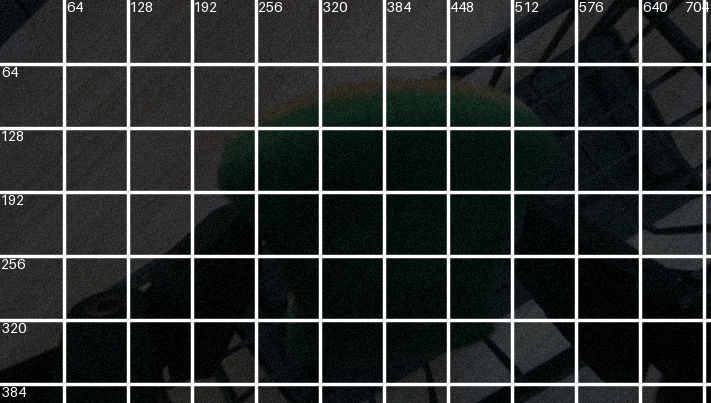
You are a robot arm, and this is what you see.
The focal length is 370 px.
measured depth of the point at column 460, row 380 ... 0.194 metres
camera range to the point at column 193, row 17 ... 0.249 metres
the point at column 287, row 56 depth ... 0.235 metres
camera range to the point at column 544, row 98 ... 0.171 metres
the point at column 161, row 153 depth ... 0.238 metres
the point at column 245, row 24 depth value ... 0.242 metres
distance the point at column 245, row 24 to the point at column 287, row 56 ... 0.039 metres
